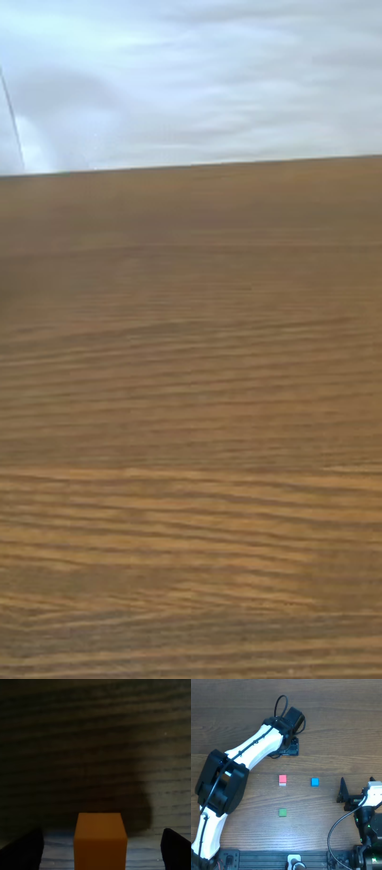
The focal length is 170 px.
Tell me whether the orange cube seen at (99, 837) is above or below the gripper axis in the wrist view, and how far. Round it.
1 cm up
